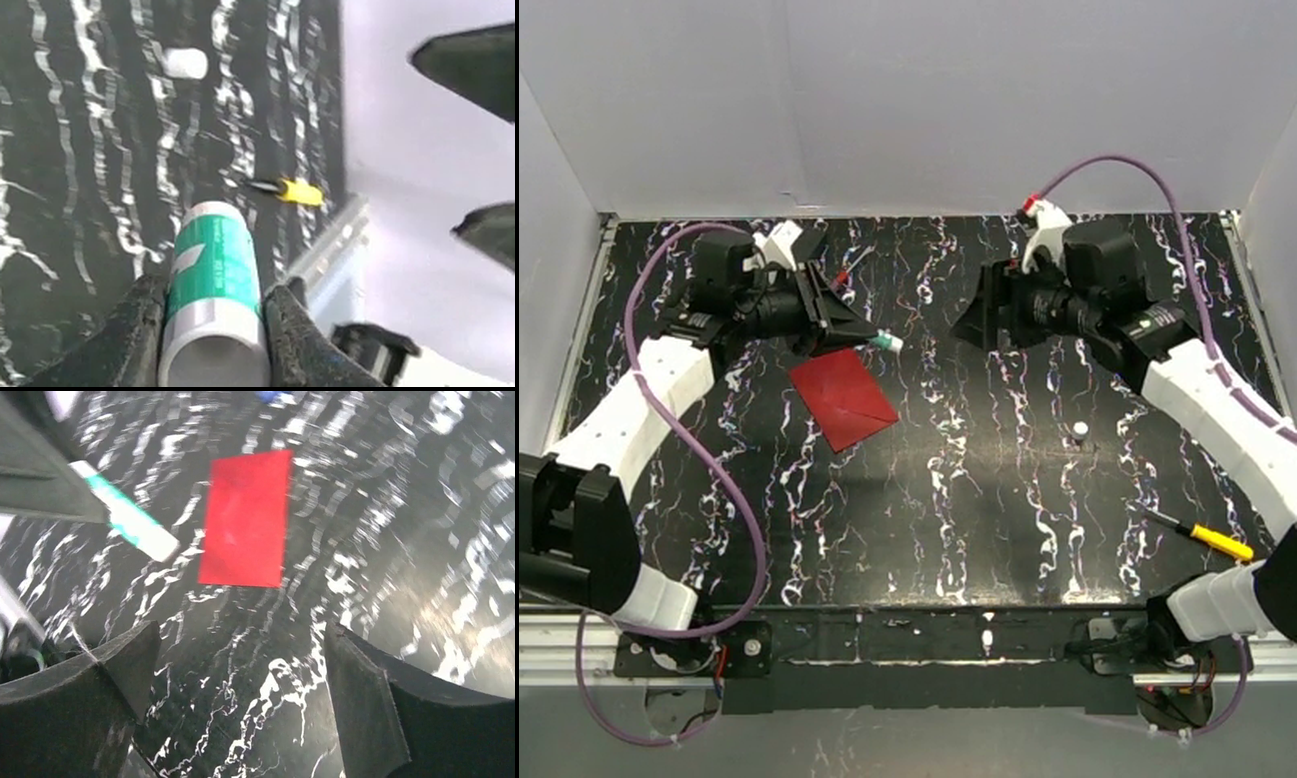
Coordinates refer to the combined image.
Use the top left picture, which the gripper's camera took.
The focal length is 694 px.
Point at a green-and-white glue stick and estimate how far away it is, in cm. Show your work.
Pixel: (213, 299)
Endpoints: (165, 316), (259, 316)
Size in the image = 259 - 165 = 94 px
Actual size: about 1.7 cm
Distance from the camera = focal length * actual size / size in the image = 694 * 1.7 / 94 = 12.6 cm
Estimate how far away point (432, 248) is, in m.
0.857
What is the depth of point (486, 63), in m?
0.255
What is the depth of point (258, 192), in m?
0.631
